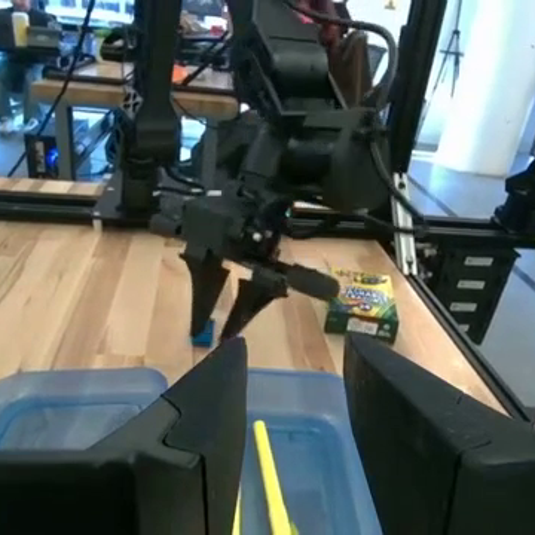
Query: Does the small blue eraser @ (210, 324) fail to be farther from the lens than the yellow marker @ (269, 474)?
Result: no
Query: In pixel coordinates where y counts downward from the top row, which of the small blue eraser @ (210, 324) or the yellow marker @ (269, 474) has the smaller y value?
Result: the small blue eraser
